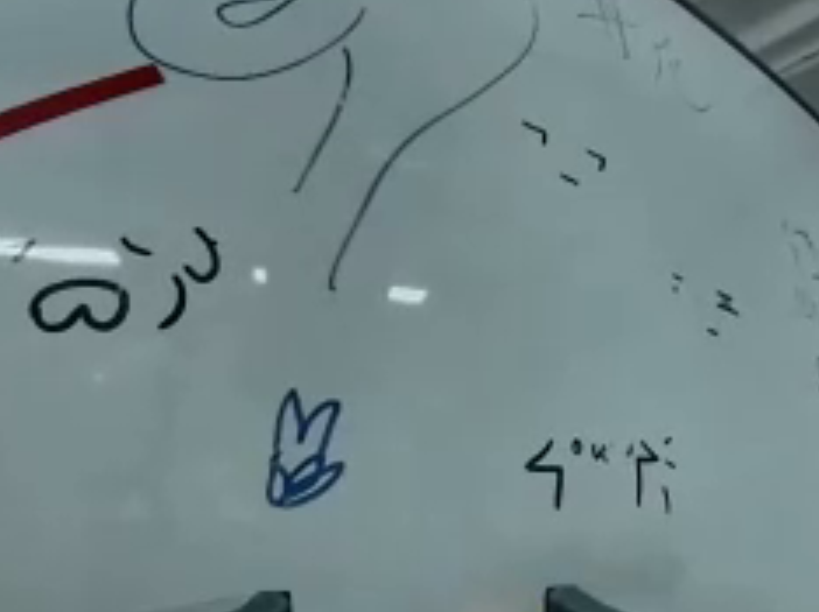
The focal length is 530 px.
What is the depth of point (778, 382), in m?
0.310
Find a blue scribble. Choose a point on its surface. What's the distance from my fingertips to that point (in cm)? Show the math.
Where the fingertips would meet: at (451, 580), depth: about 11.0 cm
Blue scribble: at (306, 473), depth: about 16.2 cm
Ahead = object depth - fingertip depth = 16.2 - 11.0 = 5.2 cm
Right of the fingertips: about -4.2 cm
Down from the fingertips: about -1.0 cm
Distance = sqrt(ahead^2 + right^2 + down^2) = sqrt(5.2^2 + (-4.2)^2 + (-1.0)^2) = 6.8 cm
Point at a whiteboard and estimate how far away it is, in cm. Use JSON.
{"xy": [281, 211], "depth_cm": 18.8}
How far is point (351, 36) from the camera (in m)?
0.236
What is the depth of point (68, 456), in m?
0.132
